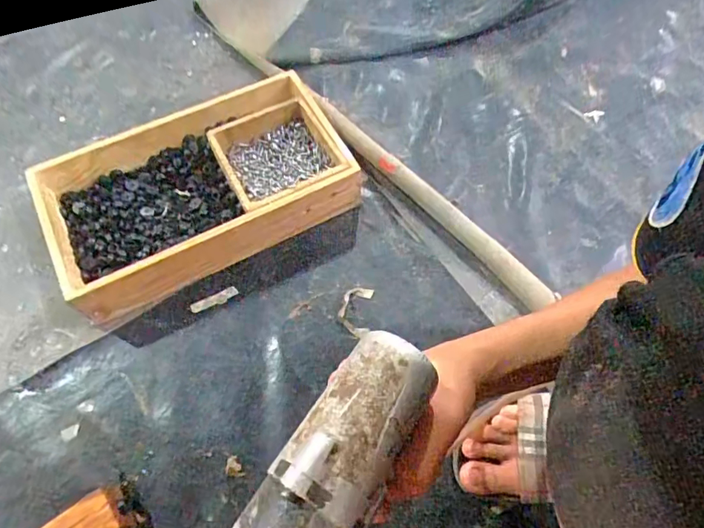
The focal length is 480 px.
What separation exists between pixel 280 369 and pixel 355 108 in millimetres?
406

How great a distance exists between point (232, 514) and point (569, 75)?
81.2cm

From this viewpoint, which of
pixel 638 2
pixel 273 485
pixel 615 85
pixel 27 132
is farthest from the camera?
pixel 638 2

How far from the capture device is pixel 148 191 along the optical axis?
0.631m

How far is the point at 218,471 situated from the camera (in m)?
0.517

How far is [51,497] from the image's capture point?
502 millimetres

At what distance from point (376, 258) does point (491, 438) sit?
0.258 metres

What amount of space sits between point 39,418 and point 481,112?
28.42 inches

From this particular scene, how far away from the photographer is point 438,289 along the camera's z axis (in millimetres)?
618

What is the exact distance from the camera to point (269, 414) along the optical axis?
54.8 centimetres

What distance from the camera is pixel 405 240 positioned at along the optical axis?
2.100ft

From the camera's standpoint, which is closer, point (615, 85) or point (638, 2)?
point (615, 85)

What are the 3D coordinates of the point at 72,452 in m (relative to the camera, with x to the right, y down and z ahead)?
(-0.301, 0.203, 0.520)

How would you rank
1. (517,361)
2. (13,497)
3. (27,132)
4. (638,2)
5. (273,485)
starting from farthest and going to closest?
(638,2)
(27,132)
(13,497)
(517,361)
(273,485)

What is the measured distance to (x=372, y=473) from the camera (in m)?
0.216

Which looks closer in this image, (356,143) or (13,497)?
(13,497)

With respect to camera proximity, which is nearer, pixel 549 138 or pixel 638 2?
pixel 549 138

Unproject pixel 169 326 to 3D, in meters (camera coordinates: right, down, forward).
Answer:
(-0.222, 0.075, 0.584)

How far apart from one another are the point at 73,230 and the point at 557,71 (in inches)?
30.71

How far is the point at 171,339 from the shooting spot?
57.8 centimetres

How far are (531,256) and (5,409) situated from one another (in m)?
0.658

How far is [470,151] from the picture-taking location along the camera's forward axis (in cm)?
71.9

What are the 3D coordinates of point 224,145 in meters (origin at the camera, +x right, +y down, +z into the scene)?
(-0.167, -0.155, 0.632)
